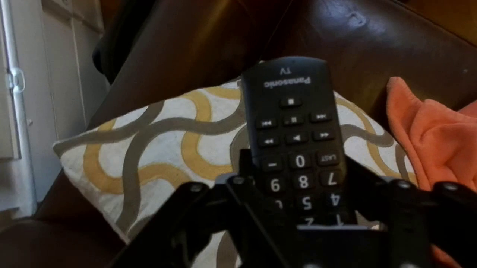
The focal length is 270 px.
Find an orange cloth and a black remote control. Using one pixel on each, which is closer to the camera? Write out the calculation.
Orange cloth: pixel (434, 130), depth ≈ 45.9 cm
Black remote control: pixel (290, 106), depth ≈ 14.1 cm
Comparison: 14.1 < 45.9
Closer to the camera: black remote control
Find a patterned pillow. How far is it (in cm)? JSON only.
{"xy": [171, 144], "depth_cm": 31.7}
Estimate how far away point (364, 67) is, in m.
0.55
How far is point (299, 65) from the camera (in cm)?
14.5
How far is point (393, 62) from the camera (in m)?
0.54
